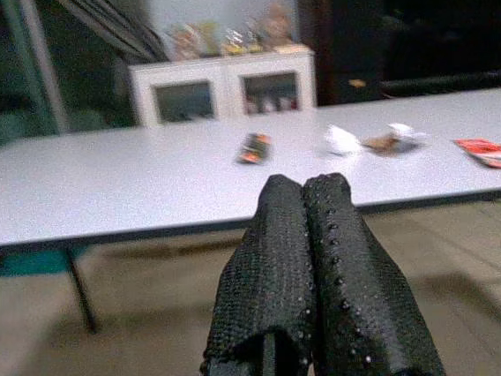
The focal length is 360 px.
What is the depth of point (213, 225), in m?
0.464
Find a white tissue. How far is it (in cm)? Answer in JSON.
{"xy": [342, 142], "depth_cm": 65.6}
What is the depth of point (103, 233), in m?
0.451
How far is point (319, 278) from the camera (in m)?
0.064
